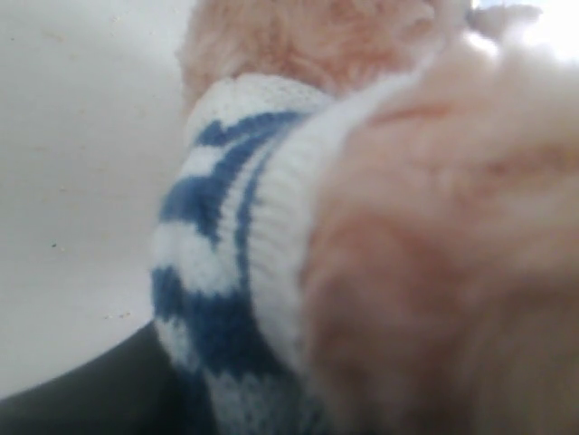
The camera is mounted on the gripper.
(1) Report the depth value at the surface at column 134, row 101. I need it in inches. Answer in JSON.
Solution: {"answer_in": 9.8}
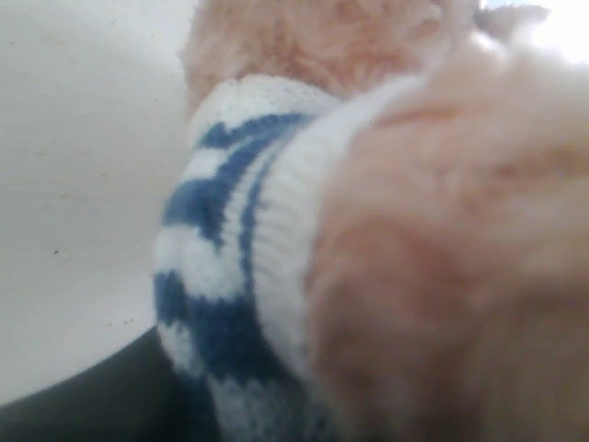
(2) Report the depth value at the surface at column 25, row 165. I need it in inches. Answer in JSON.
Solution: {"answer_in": 7.2}
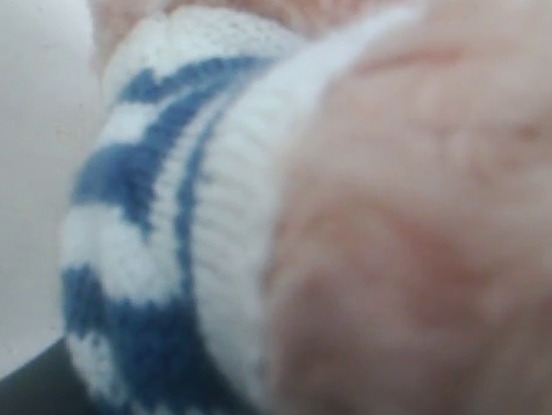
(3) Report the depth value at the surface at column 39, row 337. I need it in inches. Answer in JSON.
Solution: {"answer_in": 7.9}
